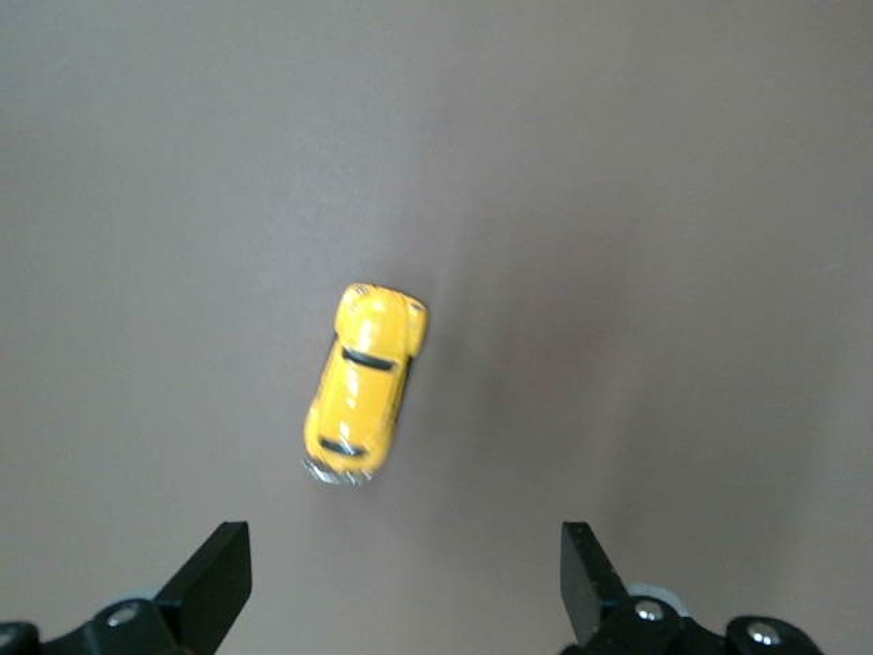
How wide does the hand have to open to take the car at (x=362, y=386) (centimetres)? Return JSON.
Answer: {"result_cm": 4.4}
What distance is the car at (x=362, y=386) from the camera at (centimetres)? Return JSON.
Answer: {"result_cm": 27.7}
